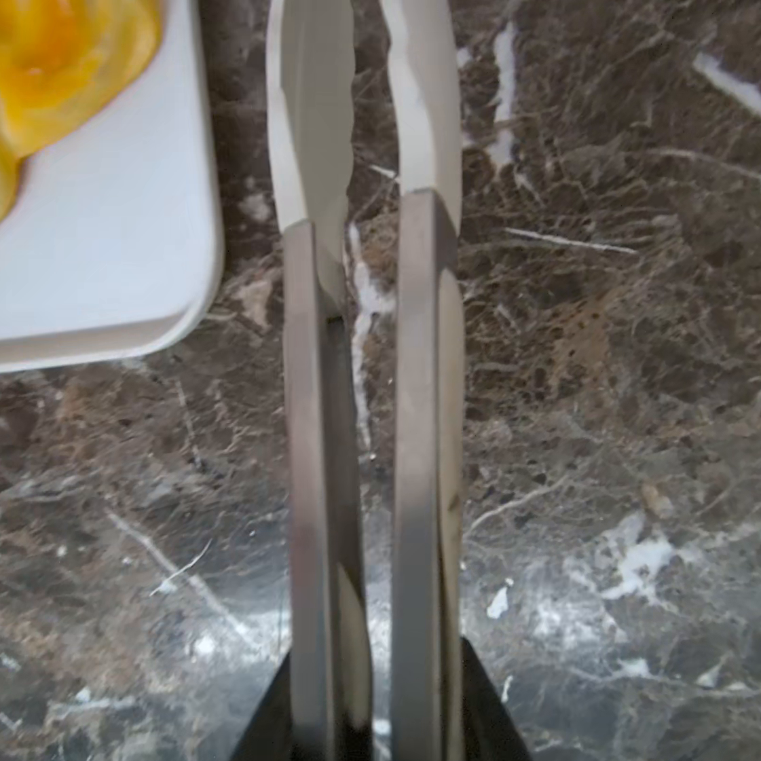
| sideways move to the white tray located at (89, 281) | Left by 103 mm. |
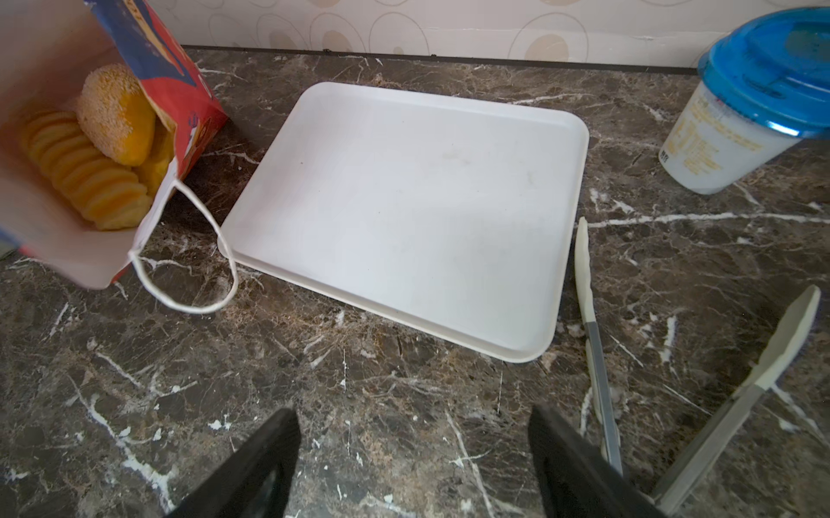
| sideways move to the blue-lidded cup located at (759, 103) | Right by 239 mm. |
